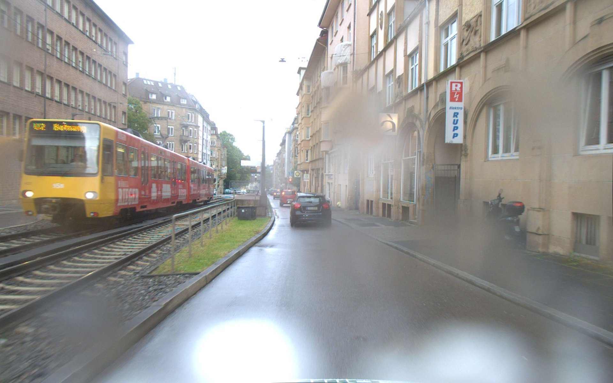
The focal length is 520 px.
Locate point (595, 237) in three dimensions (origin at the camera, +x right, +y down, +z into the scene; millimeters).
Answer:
(5680, 946, 10295)

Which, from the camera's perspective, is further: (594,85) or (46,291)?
(594,85)

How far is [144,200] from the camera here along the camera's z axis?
2209cm

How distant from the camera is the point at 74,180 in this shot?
1663 cm

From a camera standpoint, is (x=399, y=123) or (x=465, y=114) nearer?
(x=465, y=114)

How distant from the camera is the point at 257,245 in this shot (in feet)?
47.2

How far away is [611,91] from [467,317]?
7.61 metres

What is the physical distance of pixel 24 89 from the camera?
116 feet

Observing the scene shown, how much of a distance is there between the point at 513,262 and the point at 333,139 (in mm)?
36321

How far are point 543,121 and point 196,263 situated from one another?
8261 mm

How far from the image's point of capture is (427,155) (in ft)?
67.2

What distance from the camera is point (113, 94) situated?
55863 mm

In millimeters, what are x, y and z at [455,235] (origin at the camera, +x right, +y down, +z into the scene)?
(4597, 1419, 16473)

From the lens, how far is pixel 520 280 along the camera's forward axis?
868 centimetres

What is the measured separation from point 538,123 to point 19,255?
40.6 ft

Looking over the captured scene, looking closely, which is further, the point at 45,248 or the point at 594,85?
the point at 45,248

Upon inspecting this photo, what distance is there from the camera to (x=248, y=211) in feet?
80.2

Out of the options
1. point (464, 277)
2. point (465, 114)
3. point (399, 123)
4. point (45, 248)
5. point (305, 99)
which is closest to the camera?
point (464, 277)

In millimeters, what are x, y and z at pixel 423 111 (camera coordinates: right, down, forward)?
(4642, -3059, 21396)

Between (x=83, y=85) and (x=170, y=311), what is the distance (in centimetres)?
4591

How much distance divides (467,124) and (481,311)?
10288 millimetres

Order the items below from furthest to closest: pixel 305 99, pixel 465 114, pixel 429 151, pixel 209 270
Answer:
1. pixel 305 99
2. pixel 429 151
3. pixel 465 114
4. pixel 209 270

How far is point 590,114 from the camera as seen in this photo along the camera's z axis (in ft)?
35.2
